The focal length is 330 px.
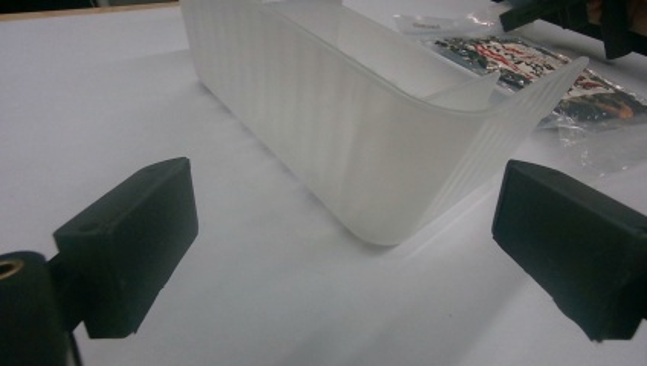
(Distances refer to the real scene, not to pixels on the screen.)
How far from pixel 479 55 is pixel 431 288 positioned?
28.4 cm

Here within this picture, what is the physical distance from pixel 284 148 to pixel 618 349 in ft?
0.63

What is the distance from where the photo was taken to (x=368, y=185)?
0.15 meters

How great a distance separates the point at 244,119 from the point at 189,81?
0.08 m

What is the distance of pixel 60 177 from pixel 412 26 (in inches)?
16.96

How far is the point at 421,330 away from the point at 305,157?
4.01 inches

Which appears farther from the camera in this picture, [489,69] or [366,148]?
[489,69]

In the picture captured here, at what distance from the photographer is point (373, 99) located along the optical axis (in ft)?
0.40

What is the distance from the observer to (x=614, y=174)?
0.833ft

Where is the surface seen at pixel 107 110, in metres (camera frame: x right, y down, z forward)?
(-0.152, -0.051, 0.232)

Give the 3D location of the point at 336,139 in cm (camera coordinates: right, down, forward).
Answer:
(0.7, -1.9, 15.0)

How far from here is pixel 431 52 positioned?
0.24 m

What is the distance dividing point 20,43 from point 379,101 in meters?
0.34

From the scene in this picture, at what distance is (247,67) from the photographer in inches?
7.49

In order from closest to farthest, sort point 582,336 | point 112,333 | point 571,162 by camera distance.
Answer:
point 112,333, point 582,336, point 571,162

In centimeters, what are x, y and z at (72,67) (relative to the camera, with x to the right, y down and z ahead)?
(-20.3, -9.3, 26.6)

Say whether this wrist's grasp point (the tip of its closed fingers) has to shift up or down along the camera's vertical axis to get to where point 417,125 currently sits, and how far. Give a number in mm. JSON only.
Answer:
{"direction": "up", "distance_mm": 26}

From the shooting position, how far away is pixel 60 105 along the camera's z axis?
0.751ft

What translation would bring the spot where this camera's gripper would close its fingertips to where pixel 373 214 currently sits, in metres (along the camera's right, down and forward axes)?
(0.014, 0.009, 0.045)

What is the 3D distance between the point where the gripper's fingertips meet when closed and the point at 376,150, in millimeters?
30

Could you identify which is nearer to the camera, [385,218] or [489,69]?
[385,218]

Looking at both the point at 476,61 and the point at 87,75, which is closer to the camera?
the point at 87,75

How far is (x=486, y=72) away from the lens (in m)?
0.32

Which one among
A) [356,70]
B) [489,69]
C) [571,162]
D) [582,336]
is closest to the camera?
[356,70]

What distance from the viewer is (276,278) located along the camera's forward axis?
15.6 cm

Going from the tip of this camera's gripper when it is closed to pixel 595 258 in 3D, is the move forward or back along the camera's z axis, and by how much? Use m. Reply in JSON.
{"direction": "back", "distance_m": 0.047}

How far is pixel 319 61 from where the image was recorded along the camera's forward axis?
13.5cm
